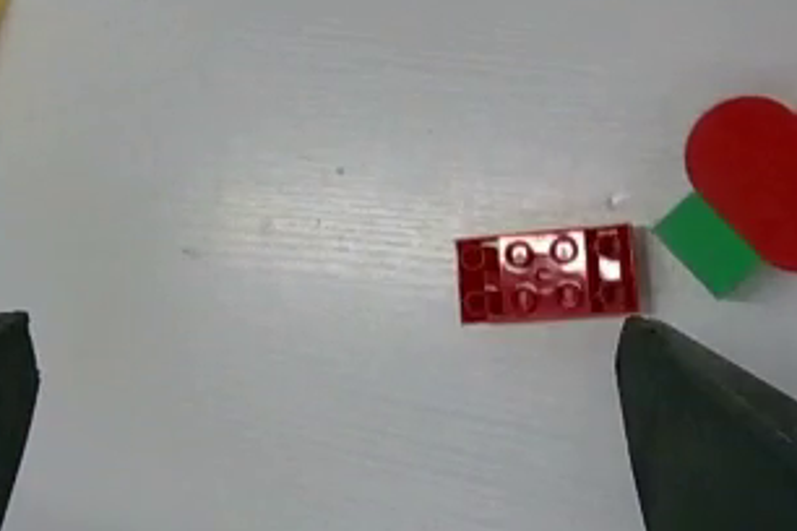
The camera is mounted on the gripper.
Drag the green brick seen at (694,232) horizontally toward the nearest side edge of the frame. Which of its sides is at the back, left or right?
Left.
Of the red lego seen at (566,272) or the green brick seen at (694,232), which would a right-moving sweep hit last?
The green brick.
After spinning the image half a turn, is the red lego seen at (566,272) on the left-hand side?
Yes.
